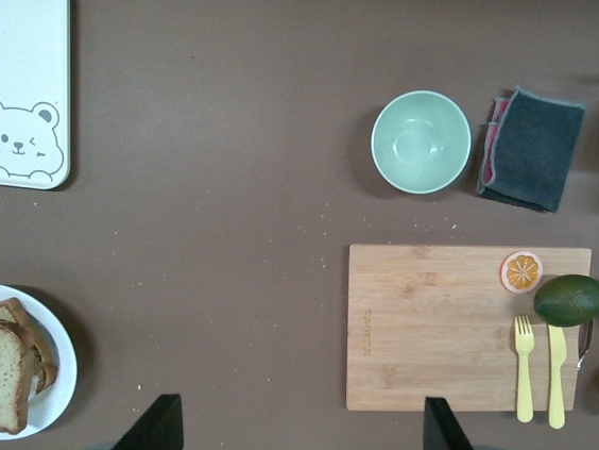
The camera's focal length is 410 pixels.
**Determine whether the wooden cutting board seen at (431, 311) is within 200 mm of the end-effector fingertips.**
Nope

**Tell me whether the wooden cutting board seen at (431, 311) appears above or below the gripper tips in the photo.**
Above

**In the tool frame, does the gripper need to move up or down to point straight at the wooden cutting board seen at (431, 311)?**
Down

